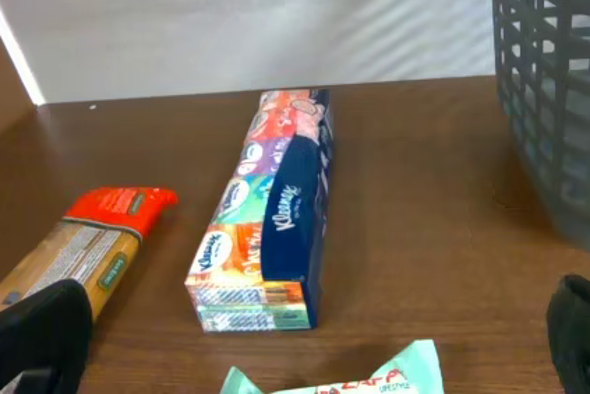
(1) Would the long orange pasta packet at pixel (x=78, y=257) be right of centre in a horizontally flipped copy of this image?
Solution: yes
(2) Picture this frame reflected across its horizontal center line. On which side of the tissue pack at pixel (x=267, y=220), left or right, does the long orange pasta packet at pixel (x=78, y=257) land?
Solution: left
